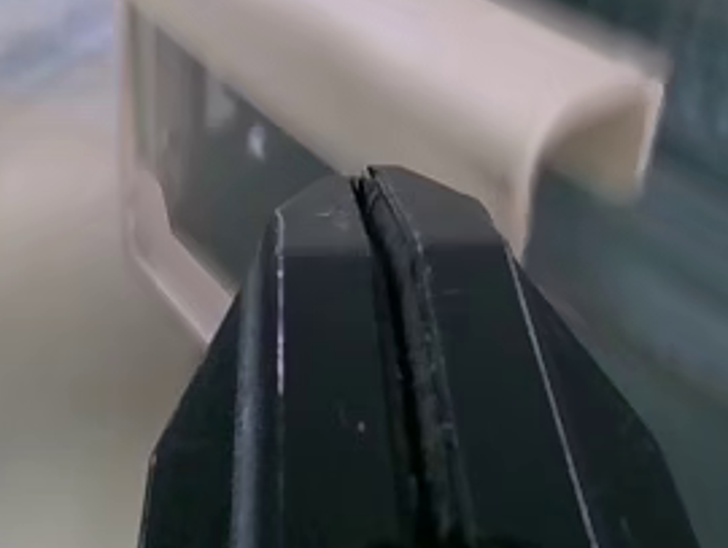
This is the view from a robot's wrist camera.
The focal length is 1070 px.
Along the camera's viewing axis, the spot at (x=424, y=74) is 16.4 cm out.
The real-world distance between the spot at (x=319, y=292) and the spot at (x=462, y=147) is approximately 8.7 cm.
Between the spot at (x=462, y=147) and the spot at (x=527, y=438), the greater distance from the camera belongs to the spot at (x=462, y=147).
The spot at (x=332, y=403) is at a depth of 6.6 cm.
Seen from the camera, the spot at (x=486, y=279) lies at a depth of 7.4 cm.
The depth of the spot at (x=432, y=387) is 6.7 cm.
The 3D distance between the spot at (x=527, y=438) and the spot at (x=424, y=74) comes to 10.7 cm.
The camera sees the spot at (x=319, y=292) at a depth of 7.4 cm.
